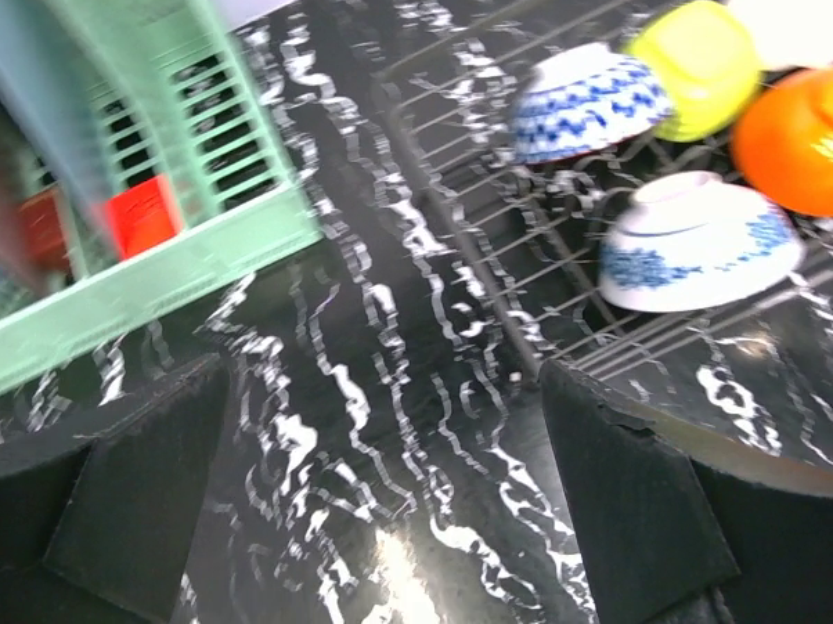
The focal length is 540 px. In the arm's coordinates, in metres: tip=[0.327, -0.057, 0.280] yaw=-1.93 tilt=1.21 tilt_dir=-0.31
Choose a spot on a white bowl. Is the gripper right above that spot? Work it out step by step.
White bowl: pixel (699, 242)
Going straight down, the gripper lands at: (440, 443)
Offset right in the picture ~ 0.158 m
Offset up in the picture ~ 0.103 m
Picture right, in the arm's axes = (cos(yaw), sin(yaw)) = (cos(-1.93), sin(-1.93)) = (-0.352, -0.936)
Picture up, in the arm's axes = (-sin(yaw), cos(yaw)) = (0.936, -0.352)
Move = offset right * picture right + offset up * picture up = 0.158 * (-0.352, -0.936) + 0.103 * (0.936, -0.352) = (0.041, -0.184) m
Goal = tip + move = (0.327, -0.057) + (0.041, -0.184) = (0.368, -0.241) m
Length of the move = sqrt(0.041**2 + (-0.184)**2) = 0.189 m
Lined up (within 0.02 m)? 0.189 >= 0.02, so no
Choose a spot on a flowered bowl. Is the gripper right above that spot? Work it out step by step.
Flowered bowl: pixel (591, 97)
Going straight down, the gripper lands at: (440, 443)
Offset right in the picture ~ 0.110 m
Offset up in the picture ~ 0.211 m
Picture right, in the arm's axes = (cos(yaw), sin(yaw)) = (cos(-1.93), sin(-1.93)) = (-0.352, -0.936)
Picture up, in the arm's axes = (-sin(yaw), cos(yaw)) = (0.936, -0.352)
Move = offset right * picture right + offset up * picture up = 0.110 * (-0.352, -0.936) + 0.211 * (0.936, -0.352) = (0.159, -0.177) m
Goal = tip + move = (0.327, -0.057) + (0.159, -0.177) = (0.486, -0.234) m
Length of the move = sqrt(0.159**2 + (-0.177)**2) = 0.238 m
Lined up (within 0.02 m)? 0.238 >= 0.02, so no
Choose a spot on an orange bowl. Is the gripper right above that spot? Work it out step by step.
Orange bowl: pixel (782, 140)
Going straight down, the gripper lands at: (440, 443)
Offset right in the picture ~ 0.249 m
Offset up in the picture ~ 0.200 m
Picture right, in the arm's axes = (cos(yaw), sin(yaw)) = (cos(-1.93), sin(-1.93)) = (-0.352, -0.936)
Picture up, in the arm's axes = (-sin(yaw), cos(yaw)) = (0.936, -0.352)
Move = offset right * picture right + offset up * picture up = 0.249 * (-0.352, -0.936) + 0.200 * (0.936, -0.352) = (0.100, -0.303) m
Goal = tip + move = (0.327, -0.057) + (0.100, -0.303) = (0.427, -0.360) m
Length of the move = sqrt(0.100**2 + (-0.303)**2) = 0.319 m
Lined up (within 0.02 m)? 0.319 >= 0.02, so no
